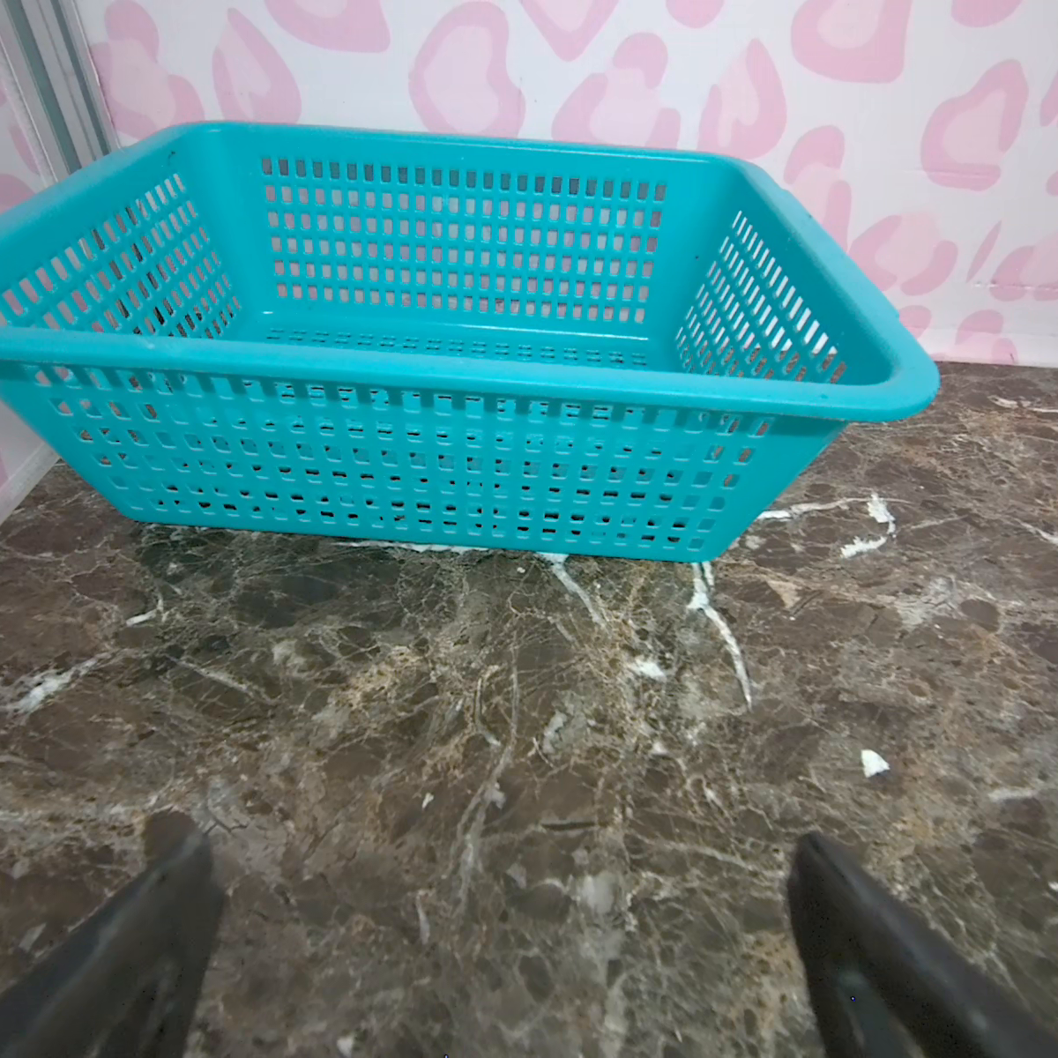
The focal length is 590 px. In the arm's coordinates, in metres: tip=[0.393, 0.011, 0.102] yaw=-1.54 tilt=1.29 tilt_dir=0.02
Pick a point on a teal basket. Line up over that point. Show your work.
Teal basket: at (407, 460)
Going straight down, the gripper lands at: (475, 1012)
Gap right in the image ≈ -0.030 m
Gap up in the image ≈ 0.143 m
Image right, in the arm's axes = (cos(yaw), sin(yaw)) = (cos(-1.54), sin(-1.54)) = (0.031, -1.000)
Image up, in the arm's axes = (-sin(yaw), cos(yaw)) = (1.000, 0.031)
Move = gap right · image right + gap up · image up = -0.030 · (0.031, -1.000) + 0.143 · (1.000, 0.031) = (0.142, 0.034) m
New position = tip + move = (0.393, 0.011) + (0.142, 0.034) = (0.535, 0.045) m
Distance to move = √(0.142² + 0.034²) = 0.146 m
Lined up before moving (within 0.02 m)? 0.146 ≥ 0.02, so no
